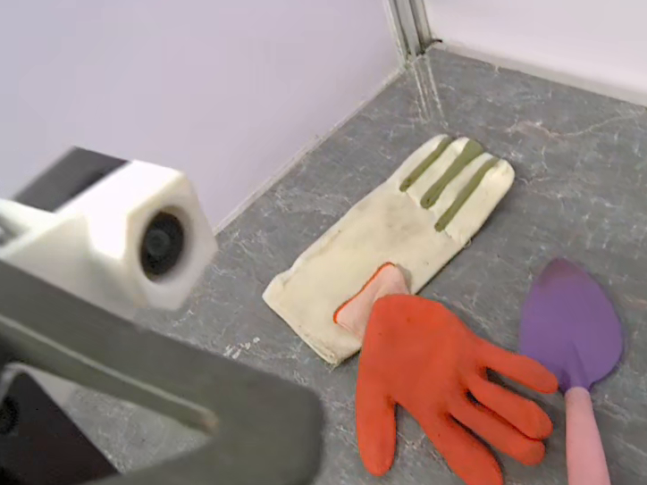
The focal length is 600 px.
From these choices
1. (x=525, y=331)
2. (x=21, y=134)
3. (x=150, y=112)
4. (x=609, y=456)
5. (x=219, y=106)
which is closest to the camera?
(x=609, y=456)

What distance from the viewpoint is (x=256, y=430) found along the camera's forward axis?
85mm

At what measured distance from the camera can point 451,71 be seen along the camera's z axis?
737 mm

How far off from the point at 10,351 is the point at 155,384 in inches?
1.23

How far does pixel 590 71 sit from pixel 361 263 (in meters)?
0.32

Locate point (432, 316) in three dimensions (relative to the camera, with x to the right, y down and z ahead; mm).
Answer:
(89, 57, 473)

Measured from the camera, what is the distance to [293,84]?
0.75 meters

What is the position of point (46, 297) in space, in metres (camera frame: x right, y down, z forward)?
(-0.044, 0.009, 0.101)

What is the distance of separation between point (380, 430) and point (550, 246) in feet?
0.69

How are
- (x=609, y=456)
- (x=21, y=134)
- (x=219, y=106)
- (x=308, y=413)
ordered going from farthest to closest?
(x=219, y=106), (x=21, y=134), (x=609, y=456), (x=308, y=413)

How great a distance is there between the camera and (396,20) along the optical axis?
32.06 inches

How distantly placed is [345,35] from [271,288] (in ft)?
1.14

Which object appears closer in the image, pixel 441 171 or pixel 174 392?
pixel 174 392

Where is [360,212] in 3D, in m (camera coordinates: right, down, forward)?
(0.040, -0.026, 0.607)

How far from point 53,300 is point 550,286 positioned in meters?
0.42

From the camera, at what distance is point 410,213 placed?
578mm

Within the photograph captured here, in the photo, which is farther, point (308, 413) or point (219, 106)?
point (219, 106)

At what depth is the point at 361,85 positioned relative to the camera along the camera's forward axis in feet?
2.58

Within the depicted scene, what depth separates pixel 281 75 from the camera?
742 millimetres

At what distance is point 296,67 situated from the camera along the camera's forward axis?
0.75 metres

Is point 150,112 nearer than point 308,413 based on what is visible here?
No

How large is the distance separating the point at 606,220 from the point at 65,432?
0.47 meters

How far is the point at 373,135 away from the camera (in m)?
0.71
